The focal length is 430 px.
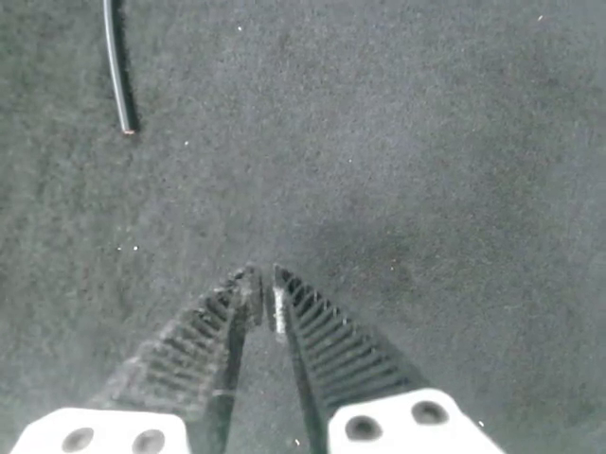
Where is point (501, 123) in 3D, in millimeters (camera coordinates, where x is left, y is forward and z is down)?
(-78, 166, -37)

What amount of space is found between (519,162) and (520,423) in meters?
0.108

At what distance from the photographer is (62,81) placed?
0.141 m

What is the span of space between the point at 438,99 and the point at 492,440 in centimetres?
14.0

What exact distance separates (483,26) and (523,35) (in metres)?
0.017

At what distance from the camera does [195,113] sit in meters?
0.148

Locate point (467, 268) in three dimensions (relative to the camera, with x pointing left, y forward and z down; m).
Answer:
(-0.066, 0.169, 0.019)

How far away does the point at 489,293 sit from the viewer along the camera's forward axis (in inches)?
6.76

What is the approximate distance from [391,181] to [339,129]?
0.091 ft

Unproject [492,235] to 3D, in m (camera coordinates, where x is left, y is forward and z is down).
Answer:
(-0.077, 0.170, 0.006)

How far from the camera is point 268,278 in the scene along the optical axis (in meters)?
0.157

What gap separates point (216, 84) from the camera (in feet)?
0.487

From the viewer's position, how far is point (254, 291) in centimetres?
12.3

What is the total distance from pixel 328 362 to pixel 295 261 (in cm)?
6.8

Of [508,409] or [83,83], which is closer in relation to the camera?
[83,83]

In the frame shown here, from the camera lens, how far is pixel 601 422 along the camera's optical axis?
0.186 m

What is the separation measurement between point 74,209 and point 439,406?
12.7 cm

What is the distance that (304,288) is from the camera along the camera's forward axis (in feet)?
0.396

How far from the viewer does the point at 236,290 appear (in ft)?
0.388

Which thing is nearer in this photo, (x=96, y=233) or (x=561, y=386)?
(x=96, y=233)

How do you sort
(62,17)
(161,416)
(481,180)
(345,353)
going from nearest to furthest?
(161,416) → (345,353) → (62,17) → (481,180)

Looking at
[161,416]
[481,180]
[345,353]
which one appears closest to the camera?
[161,416]

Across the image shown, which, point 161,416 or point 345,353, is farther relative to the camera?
point 345,353
